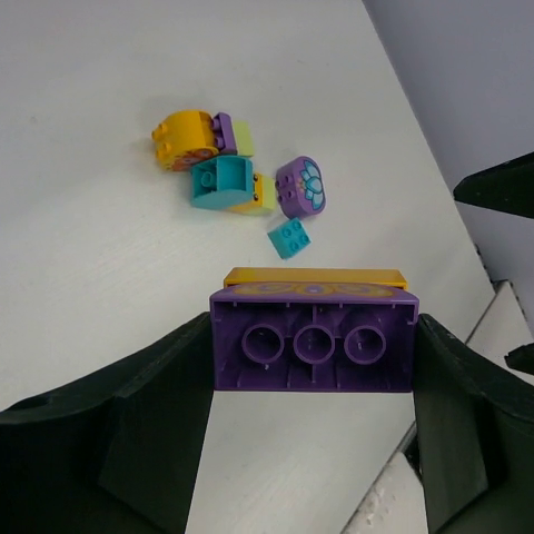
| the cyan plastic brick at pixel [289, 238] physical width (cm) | 4 |
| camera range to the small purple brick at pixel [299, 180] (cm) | 45 |
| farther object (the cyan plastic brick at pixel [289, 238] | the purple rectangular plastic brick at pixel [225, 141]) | cyan plastic brick |
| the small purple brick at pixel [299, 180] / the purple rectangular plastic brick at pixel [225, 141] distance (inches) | 4 |
